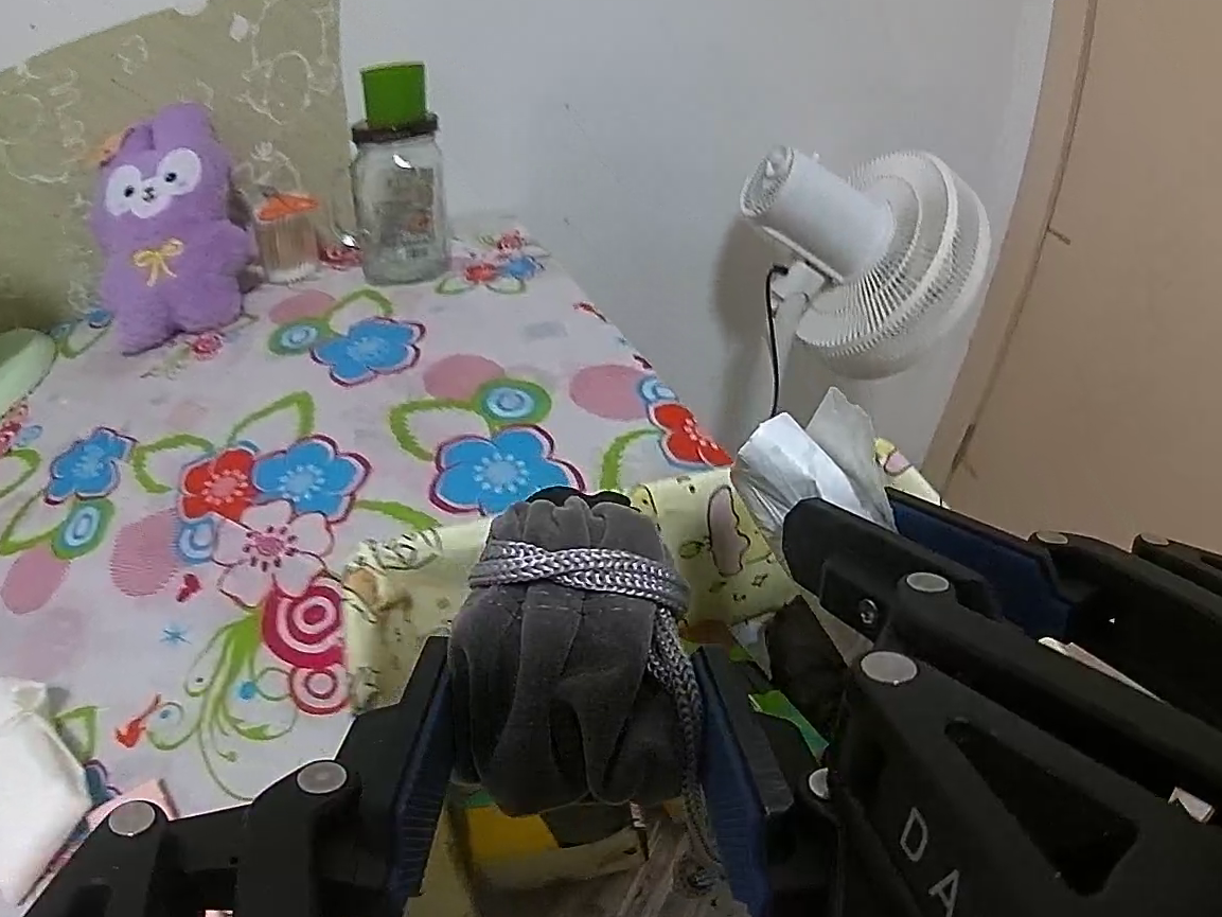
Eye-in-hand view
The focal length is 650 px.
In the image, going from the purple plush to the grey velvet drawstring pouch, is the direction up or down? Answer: Down
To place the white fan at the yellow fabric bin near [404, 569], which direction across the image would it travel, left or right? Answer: Left
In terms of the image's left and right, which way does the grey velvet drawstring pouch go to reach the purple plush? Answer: Left
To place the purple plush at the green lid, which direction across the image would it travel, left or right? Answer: Right
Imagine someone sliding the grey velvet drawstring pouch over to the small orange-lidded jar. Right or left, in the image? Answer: Left
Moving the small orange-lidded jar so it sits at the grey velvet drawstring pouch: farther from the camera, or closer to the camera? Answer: Closer
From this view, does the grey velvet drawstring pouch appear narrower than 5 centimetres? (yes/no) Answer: Yes
